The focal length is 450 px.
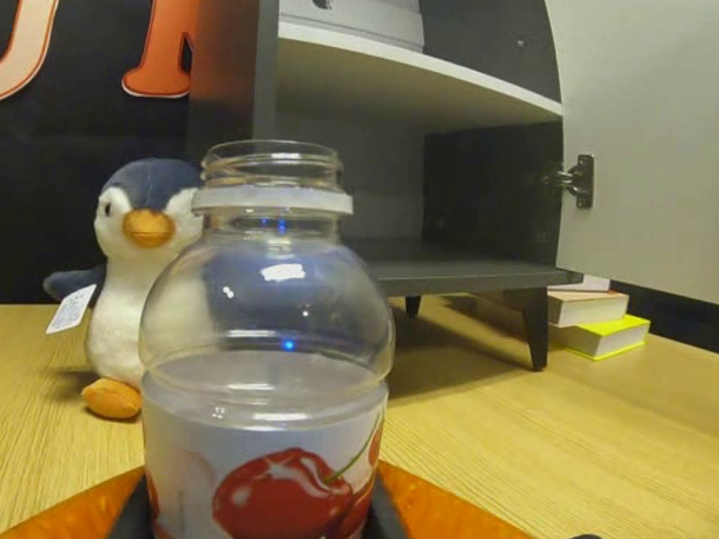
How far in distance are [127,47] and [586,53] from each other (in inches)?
25.60

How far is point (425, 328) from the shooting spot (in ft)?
2.076

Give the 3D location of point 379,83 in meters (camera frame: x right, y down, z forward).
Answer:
(0.027, -0.193, 0.377)

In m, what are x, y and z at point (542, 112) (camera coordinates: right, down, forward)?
(0.210, -0.188, 0.428)

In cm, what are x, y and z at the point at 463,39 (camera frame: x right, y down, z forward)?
(17.9, -38.3, 57.2)

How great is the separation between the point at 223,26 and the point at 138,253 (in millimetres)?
262

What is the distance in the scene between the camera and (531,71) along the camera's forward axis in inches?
18.77

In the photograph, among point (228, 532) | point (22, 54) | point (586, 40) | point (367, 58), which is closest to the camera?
point (228, 532)

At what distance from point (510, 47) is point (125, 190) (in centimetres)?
51.3

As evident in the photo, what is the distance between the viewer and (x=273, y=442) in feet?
0.263

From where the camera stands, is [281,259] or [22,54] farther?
[22,54]

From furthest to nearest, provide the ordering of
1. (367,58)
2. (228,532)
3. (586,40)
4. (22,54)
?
(22,54), (586,40), (367,58), (228,532)

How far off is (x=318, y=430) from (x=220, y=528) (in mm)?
37

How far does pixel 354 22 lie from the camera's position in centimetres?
57.9

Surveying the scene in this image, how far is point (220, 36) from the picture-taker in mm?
358

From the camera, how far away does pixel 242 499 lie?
0.080 meters

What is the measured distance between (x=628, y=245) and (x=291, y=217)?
40.6cm

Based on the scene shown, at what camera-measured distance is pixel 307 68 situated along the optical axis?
337 millimetres

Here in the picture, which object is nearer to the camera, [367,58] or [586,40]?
[367,58]

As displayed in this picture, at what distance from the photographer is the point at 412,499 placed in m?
0.110

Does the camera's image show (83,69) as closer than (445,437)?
No

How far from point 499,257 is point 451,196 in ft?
0.475

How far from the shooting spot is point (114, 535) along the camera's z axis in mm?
78
